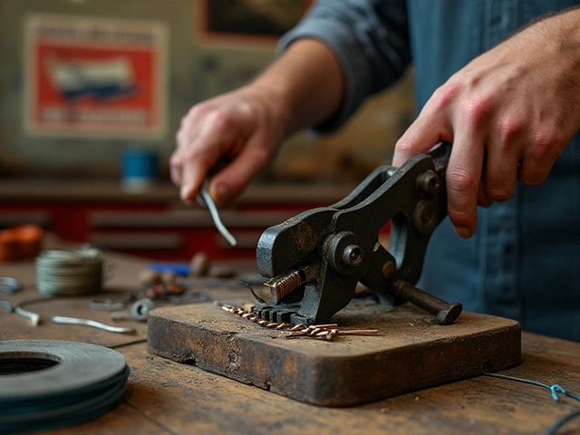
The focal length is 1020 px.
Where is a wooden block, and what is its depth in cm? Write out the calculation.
Location: (338, 358)
Edges: (150, 347), (520, 355)
Span in pixels = sqrt((520 - 150)^2 + (355 - 347)^2) = 370 px
Physical span: about 24.8 cm
Distance = focal length * physical span / span in pixels = 1020 * 24.8 / 370 = 68.4 cm
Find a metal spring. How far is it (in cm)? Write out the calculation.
Location: (286, 284)
Edges: (274, 291), (304, 274)
Span in pixels = sqrt((304 - 274)^2 + (291 - 274)^2) = 34 px
Physical span: about 2.4 cm
Distance = focal length * physical span / span in pixels = 1020 * 2.4 / 34 = 72.0 cm
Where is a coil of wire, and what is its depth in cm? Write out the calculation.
Location: (69, 272)
Edges: (36, 275), (101, 268)
Span in pixels = sqrt((101 - 36)^2 + (275 - 268)^2) = 65 px
Physical span: about 6.5 cm
Distance = focal length * physical span / span in pixels = 1020 * 6.5 / 65 = 102.0 cm
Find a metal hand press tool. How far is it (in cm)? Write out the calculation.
Location: (355, 248)
Edges: (254, 310), (444, 192)
Span in pixels = sqrt((444 - 254)^2 + (310 - 192)^2) = 224 px
Physical span: about 16.3 cm
Distance = focal length * physical span / span in pixels = 1020 * 16.3 / 224 = 74.2 cm
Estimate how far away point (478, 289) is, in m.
1.030
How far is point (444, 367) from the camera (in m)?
0.688
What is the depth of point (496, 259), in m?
1.011
